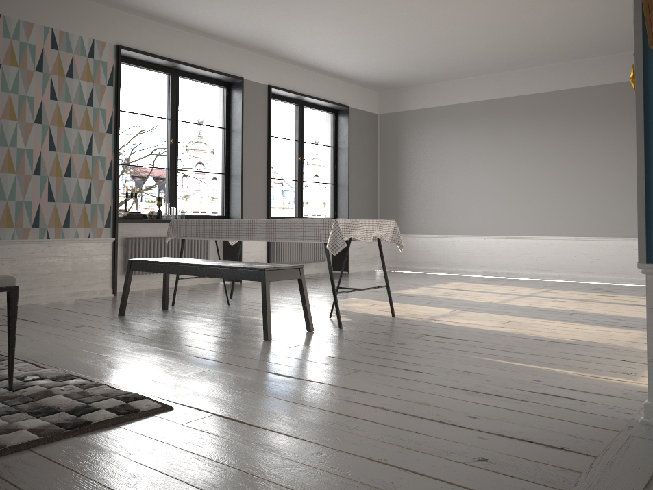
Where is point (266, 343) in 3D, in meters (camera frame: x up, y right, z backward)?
(-0.61, -0.37, -3.82)

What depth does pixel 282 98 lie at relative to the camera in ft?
28.1

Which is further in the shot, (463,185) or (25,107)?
(463,185)

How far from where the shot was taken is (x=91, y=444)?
2064mm

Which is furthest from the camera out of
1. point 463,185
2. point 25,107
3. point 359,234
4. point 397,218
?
point 397,218

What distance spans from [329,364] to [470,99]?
22.6ft

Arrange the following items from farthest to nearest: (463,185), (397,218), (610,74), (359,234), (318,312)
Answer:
1. (397,218)
2. (463,185)
3. (610,74)
4. (318,312)
5. (359,234)

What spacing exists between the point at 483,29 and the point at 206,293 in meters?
4.31

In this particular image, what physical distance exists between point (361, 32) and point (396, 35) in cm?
43

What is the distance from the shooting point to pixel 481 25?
6683 mm

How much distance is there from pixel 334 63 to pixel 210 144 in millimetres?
40400

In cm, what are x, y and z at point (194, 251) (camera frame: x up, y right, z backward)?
(-7, -161, -740)

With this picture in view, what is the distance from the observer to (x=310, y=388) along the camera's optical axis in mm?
2786

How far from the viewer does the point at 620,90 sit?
783 centimetres

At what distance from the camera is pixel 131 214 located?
6.45 meters

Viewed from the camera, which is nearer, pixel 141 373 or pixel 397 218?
pixel 141 373

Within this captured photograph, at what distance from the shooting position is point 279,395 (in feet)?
8.74

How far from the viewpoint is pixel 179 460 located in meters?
1.94

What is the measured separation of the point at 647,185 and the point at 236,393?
73.9 inches

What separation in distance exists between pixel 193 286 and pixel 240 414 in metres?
5.12

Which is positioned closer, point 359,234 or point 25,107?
point 359,234

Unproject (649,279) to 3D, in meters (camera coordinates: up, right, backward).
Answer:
(-0.13, 1.21, -2.31)

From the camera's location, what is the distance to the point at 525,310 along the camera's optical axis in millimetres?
5394
